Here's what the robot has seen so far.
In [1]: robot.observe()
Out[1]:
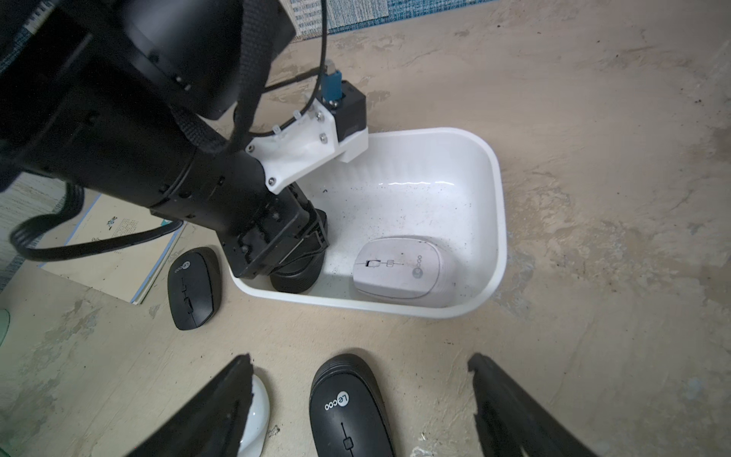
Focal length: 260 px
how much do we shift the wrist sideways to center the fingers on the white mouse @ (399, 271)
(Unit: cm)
Estimate: 3.4 cm to the right.
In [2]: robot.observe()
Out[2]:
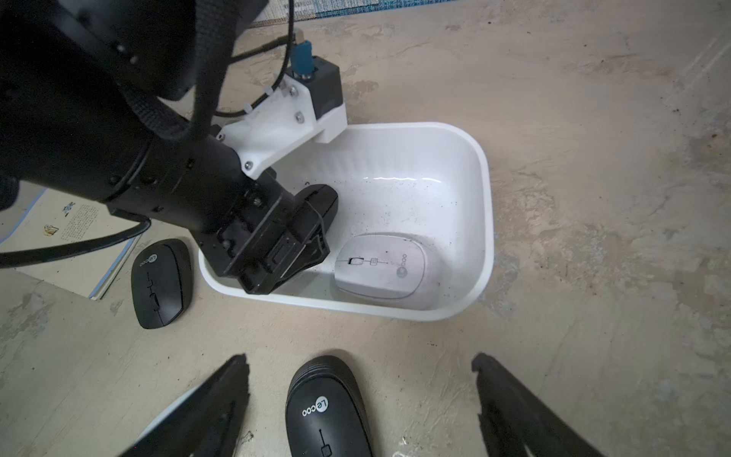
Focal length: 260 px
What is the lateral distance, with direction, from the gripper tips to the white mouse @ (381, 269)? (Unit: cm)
Estimate: 1.6 cm to the right.
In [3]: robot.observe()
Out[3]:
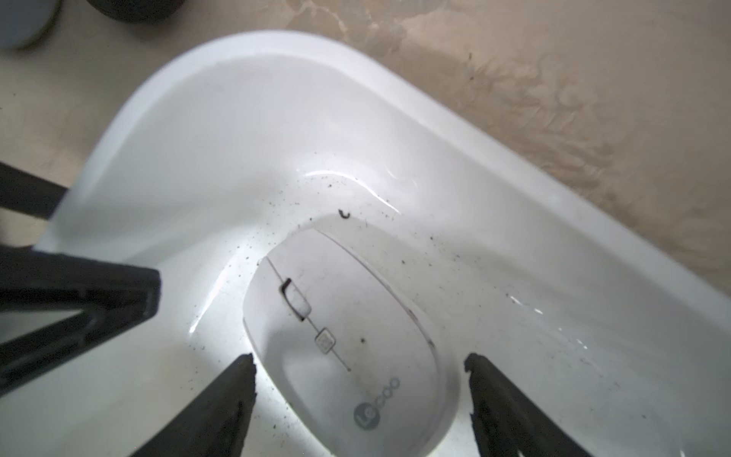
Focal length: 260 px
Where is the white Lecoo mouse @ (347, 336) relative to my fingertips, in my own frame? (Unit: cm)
0.6 cm to the left, 1.1 cm up and 0.6 cm forward to reach the white Lecoo mouse @ (347, 336).
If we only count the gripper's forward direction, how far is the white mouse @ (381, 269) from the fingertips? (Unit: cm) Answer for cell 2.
That'd be 12.4 cm.
